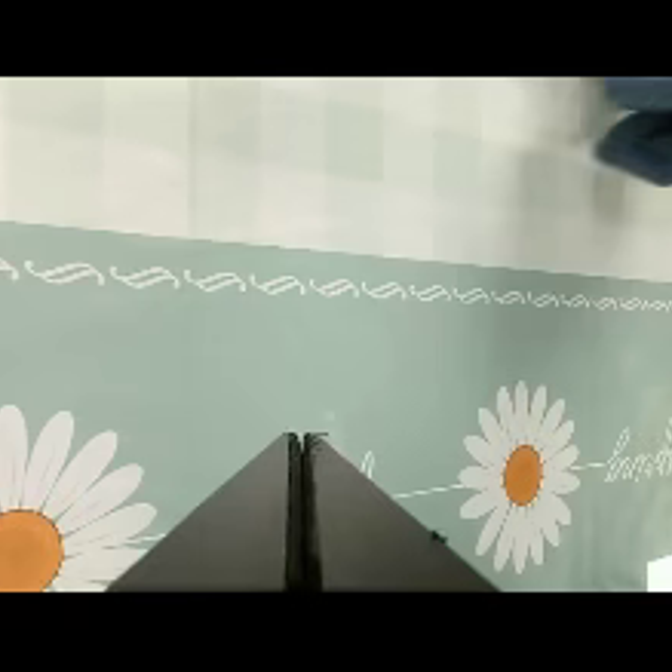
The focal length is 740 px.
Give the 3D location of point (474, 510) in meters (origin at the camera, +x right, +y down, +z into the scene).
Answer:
(0.082, 0.104, 0.441)

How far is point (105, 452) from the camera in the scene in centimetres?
30.6

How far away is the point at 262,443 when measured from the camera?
0.353m

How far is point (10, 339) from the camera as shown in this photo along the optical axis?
285 millimetres

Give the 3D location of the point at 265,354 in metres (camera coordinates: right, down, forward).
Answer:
(-0.034, 0.009, 0.356)

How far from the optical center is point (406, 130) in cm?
41.3

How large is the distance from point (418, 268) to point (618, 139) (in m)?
0.172

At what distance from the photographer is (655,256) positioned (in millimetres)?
565

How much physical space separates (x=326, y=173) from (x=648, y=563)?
390mm

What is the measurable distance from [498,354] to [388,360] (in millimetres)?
90

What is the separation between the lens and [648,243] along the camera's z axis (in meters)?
0.560

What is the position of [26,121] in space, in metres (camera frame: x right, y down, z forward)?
(-0.123, -0.085, 0.289)

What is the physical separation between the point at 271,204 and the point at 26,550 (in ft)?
0.621

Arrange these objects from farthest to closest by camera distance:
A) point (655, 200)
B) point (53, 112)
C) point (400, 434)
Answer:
point (655, 200) > point (400, 434) > point (53, 112)

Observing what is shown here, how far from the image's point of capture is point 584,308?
511mm

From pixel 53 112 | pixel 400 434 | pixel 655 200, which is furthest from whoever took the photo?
pixel 655 200

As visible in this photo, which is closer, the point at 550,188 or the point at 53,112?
the point at 53,112

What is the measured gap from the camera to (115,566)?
0.307m

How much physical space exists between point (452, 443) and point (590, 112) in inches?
10.14

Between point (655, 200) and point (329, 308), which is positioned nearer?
point (329, 308)

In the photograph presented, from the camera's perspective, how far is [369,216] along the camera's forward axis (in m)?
0.396

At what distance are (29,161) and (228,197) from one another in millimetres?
90

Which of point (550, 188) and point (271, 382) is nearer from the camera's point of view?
point (271, 382)
